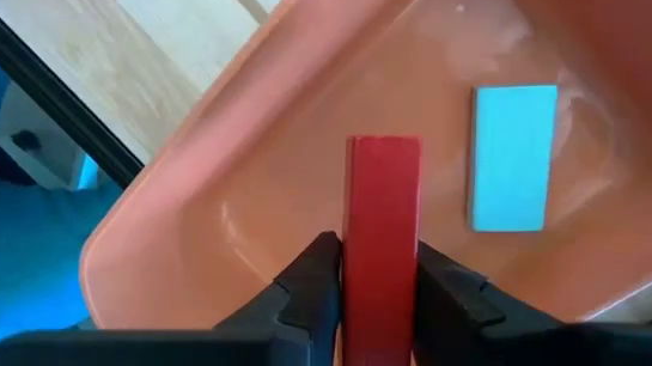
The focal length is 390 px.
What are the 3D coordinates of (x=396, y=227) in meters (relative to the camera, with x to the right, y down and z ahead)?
(0.015, 0.009, 0.081)

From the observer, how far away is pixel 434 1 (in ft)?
0.51

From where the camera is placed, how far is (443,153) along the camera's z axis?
0.17 m

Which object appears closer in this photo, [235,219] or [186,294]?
[186,294]

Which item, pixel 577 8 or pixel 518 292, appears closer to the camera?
pixel 577 8

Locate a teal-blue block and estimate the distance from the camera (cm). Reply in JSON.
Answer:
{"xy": [512, 156], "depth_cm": 16.0}

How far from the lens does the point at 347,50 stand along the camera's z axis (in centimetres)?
16.6

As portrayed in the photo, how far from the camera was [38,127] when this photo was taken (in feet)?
0.71

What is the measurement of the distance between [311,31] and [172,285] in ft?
0.39

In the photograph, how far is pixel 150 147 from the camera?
203mm

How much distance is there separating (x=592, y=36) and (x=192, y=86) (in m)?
0.17

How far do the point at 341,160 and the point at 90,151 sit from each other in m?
0.14

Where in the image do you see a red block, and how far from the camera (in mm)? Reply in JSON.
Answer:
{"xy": [381, 205], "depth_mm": 81}

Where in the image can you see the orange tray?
[243, 145]

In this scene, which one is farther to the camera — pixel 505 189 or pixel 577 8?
pixel 505 189

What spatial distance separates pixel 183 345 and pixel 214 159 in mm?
123

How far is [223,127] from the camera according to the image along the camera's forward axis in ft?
0.41

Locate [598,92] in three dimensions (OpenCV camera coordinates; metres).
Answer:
(0.109, -0.036, 0.153)

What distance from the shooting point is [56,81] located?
199 mm

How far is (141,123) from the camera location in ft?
0.66
